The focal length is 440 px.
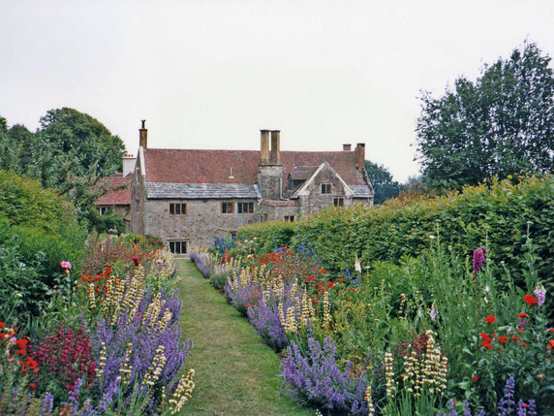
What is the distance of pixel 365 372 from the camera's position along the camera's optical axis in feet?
15.8

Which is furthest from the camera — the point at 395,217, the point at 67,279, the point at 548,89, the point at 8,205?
the point at 548,89

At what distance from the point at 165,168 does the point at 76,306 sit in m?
30.6

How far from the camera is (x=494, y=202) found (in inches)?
242

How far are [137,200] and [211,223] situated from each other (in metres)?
6.96

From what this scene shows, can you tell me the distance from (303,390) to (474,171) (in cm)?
2485

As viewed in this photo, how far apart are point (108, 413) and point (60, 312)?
199 centimetres

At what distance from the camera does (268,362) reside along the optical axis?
665 cm

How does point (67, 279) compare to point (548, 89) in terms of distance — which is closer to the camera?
point (67, 279)

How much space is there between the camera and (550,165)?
25.8m

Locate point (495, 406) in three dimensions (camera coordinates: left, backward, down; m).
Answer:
(-1.68, -3.47, 1.53)

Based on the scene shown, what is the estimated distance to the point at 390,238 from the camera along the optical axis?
8.61m

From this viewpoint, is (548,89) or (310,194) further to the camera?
(310,194)

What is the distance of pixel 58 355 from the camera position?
3.82m

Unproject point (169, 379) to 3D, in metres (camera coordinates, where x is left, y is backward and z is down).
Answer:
(1.18, -4.80, 1.87)

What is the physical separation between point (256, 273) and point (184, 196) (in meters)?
23.7

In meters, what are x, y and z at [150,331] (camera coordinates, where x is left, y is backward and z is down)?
(1.46, -5.07, 1.42)

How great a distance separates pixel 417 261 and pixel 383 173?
73.4 metres

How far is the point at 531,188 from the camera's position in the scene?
5.52 m

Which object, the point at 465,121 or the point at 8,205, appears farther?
the point at 465,121

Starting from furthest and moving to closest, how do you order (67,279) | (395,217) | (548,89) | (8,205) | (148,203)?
1. (148,203)
2. (548,89)
3. (395,217)
4. (8,205)
5. (67,279)

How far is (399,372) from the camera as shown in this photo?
453 centimetres

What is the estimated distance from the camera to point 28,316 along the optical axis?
4883 mm
